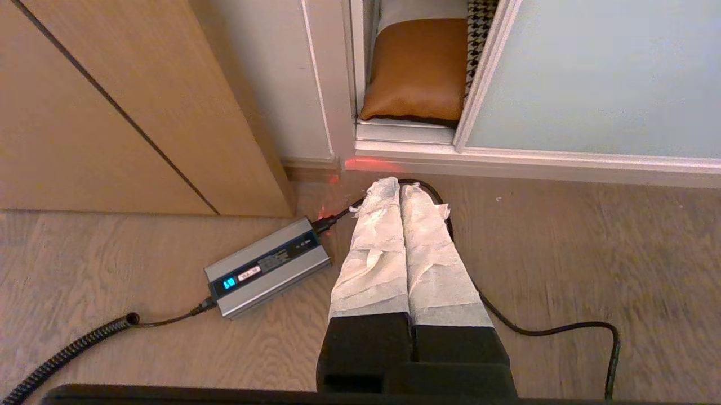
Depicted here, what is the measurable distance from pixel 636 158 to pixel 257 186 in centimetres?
77.0

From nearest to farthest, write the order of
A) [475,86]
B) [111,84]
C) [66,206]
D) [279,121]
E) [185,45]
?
[185,45] → [111,84] → [475,86] → [279,121] → [66,206]

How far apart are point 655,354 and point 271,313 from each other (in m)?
0.725

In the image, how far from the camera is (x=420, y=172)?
842 millimetres

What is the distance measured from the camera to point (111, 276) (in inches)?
29.82

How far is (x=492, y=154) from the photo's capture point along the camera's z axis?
77.2 cm

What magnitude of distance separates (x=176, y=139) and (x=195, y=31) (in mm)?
214

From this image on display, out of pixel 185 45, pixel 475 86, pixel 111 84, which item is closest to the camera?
pixel 185 45

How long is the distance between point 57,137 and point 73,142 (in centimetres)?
1.9

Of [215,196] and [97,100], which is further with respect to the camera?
[215,196]

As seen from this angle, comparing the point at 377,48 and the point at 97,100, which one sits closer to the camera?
the point at 97,100

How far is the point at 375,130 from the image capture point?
80.9 centimetres

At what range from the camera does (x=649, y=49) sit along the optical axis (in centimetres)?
51.9

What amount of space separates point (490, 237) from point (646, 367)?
13.95 inches

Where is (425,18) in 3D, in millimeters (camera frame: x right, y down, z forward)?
(136, -393, 766)

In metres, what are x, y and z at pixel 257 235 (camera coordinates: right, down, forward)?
(-0.223, 0.065, 0.787)

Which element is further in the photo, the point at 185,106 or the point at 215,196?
the point at 215,196

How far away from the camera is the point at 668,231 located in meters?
0.769

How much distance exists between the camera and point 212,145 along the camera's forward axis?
542 mm

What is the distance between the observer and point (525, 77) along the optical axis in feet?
1.909

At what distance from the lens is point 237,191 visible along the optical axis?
67.6 cm

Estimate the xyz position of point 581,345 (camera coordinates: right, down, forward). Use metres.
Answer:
(0.412, 0.263, 0.677)

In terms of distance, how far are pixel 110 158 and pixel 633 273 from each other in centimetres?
98.7
